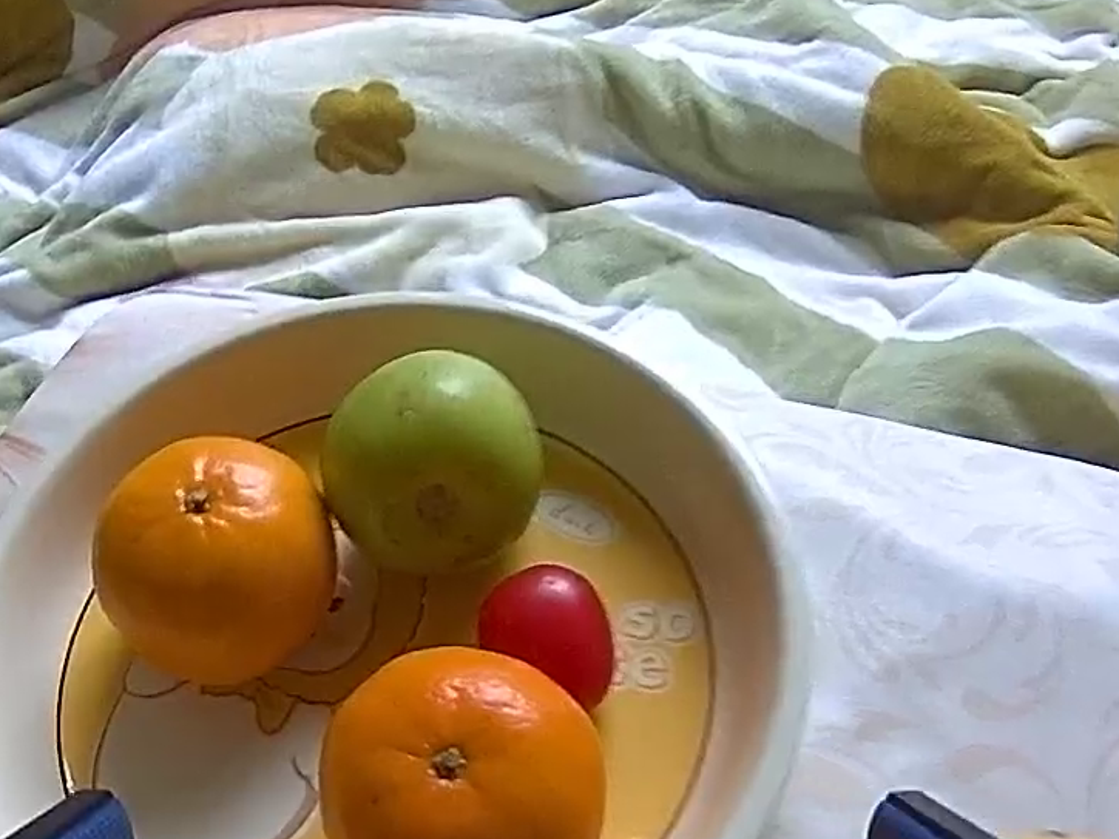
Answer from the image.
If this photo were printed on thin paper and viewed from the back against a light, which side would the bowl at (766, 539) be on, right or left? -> left
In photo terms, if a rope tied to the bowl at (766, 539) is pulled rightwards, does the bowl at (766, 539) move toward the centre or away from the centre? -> away from the centre
